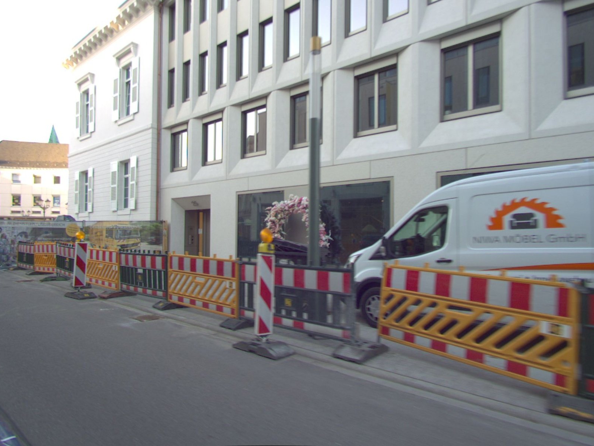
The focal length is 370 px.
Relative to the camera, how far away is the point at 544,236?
488 centimetres

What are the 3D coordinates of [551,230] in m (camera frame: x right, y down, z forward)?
(3.12, 0.08, 4.80)

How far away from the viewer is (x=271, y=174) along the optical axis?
13502mm

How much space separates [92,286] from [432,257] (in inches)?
359

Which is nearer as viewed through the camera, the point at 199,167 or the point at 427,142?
the point at 427,142

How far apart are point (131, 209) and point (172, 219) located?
297 centimetres

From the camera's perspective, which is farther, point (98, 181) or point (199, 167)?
point (98, 181)

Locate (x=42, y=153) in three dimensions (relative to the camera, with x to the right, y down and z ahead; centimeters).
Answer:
(-4654, -1238, 6475)

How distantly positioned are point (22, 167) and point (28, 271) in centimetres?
6069

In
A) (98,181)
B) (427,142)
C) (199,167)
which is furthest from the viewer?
(98,181)

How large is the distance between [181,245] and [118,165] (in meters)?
6.62

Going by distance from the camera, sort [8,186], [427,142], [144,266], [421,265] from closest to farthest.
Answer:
[421,265] → [144,266] → [427,142] → [8,186]

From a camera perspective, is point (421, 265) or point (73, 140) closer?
point (421, 265)

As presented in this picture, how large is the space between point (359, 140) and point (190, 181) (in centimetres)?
850

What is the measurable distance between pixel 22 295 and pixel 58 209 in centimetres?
6279

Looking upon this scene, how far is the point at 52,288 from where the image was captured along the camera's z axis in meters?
9.73

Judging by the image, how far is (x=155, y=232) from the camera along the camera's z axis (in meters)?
17.5

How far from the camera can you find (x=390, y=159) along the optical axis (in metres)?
10.6

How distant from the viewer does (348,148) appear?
11.6 metres

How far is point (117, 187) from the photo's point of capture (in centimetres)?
2024

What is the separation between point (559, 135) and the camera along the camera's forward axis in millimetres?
8314

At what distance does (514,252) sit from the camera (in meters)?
5.00

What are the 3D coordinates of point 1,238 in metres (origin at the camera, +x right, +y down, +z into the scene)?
(-12.13, 0.63, 14.41)
